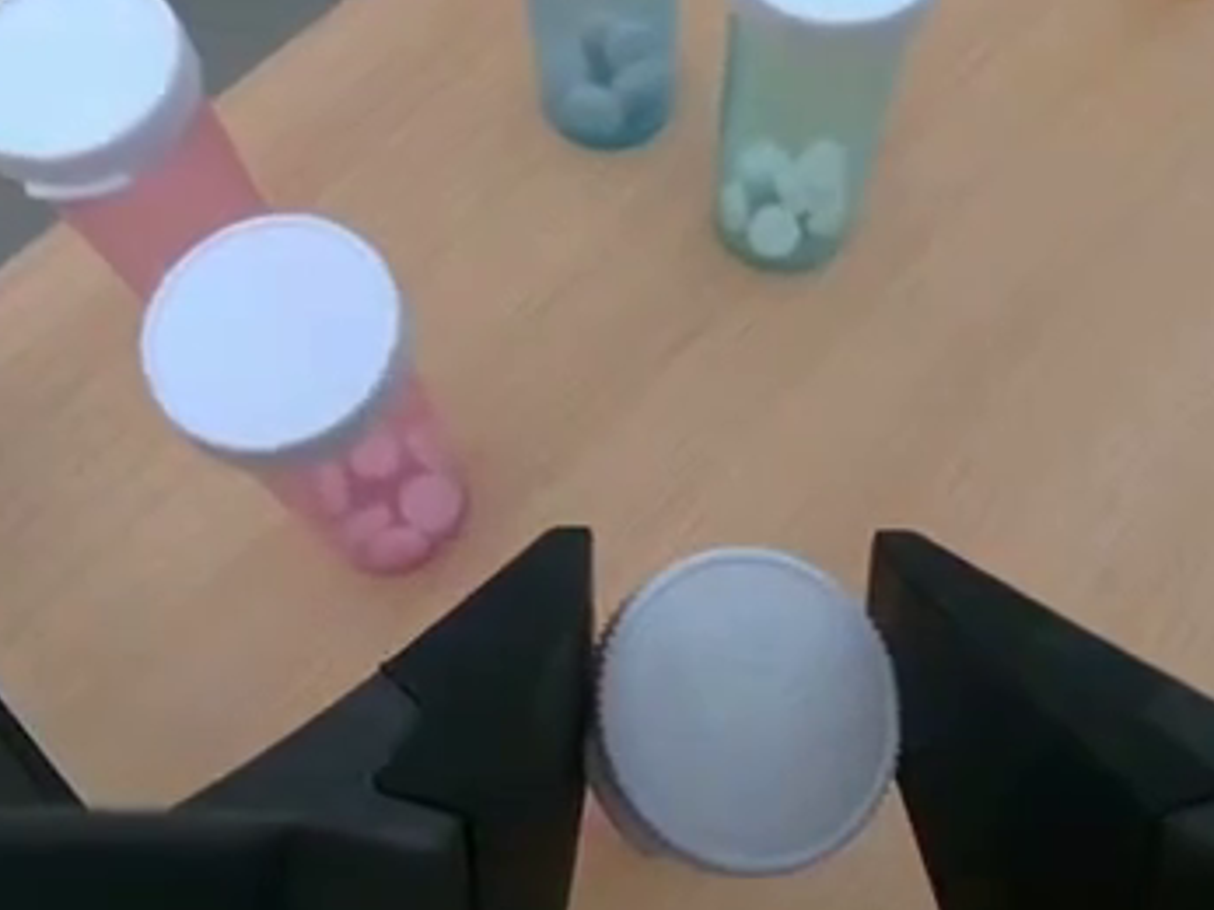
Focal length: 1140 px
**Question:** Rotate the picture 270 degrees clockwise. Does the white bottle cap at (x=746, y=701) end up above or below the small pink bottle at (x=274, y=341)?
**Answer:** above

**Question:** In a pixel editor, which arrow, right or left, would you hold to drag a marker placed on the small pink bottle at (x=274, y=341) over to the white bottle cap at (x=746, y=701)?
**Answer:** right

